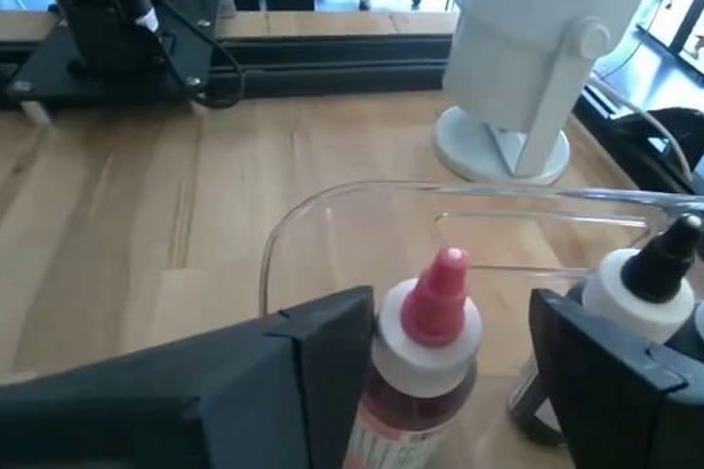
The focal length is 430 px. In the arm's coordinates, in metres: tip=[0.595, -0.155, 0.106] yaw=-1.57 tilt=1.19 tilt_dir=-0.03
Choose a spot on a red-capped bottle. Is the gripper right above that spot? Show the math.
Red-capped bottle: at (429, 343)
Going straight down, the gripper lands at: (458, 305)
Error right in the picture ≈ -0.007 m
Error up in the picture ≈ -0.014 m
Picture right, in the arm's axes = (cos(yaw), sin(yaw)) = (cos(-1.57), sin(-1.57)) = (0.001, -1.000)
Picture up, in the arm's axes = (-sin(yaw), cos(yaw)) = (1.000, 0.001)
Move = error right × picture right + error up × picture up = -0.007 × (0.001, -1.000) + (-0.014) × (1.000, 0.001) = (-0.014, 0.007) m
New position = tip + move = (0.595, -0.155) + (-0.014, 0.007) = (0.581, -0.148) m
Distance to move = √((-0.014)² + 0.007²) = 0.016 m
Lined up (within 0.02 m)? 0.016 < 0.02, so yes
